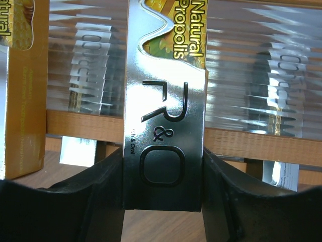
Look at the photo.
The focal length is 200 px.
the shelf rail @ (251, 143) lateral side:
Right.
the gold-sided carton @ (22, 90) offset from gripper (L/R):
Left by 4 inches.
jaw tip to the silver toothpaste carton @ (166, 90) distance:
2 inches.
